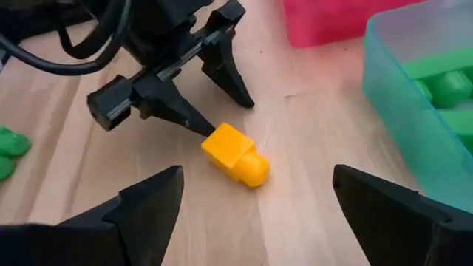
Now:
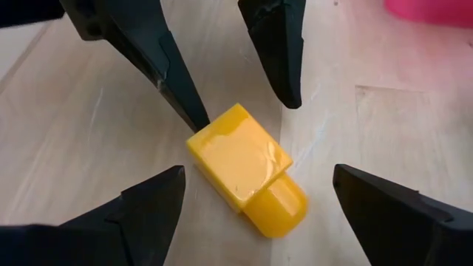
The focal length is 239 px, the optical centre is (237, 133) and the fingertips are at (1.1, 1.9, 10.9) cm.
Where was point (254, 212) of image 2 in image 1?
[240, 172]
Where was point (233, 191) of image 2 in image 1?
[226, 163]
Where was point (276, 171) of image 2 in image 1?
[246, 149]
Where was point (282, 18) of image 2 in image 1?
[225, 69]
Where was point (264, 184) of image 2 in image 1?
[240, 156]
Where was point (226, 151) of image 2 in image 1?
[221, 145]
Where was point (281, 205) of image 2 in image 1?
[251, 165]
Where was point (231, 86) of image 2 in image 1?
[215, 116]
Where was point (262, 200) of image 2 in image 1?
[241, 163]
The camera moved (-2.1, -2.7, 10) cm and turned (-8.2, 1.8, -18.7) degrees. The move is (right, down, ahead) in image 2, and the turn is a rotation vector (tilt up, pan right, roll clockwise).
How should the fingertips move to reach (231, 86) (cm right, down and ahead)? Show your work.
Same point in image 1: (215, 116)
Lens distortion: small, but the shift is too small to rely on once the turn is undone
Estimated depth: about 16.1 cm
Right of the camera = (x - centre x) * depth / focal length = (231 - 237) * 16.1 / 239 = -0.4 cm
Down from the camera = (y - centre y) * depth / focal length = (86 - 133) * 16.1 / 239 = -3.2 cm
Offset = (right, down, depth) - fingertips = (-0.4, -3.2, 16.1) - (1.1, 1.9, 10.9) = (-1.5, -5.1, 5.2) cm
Would closing now pinch that exact spot? no
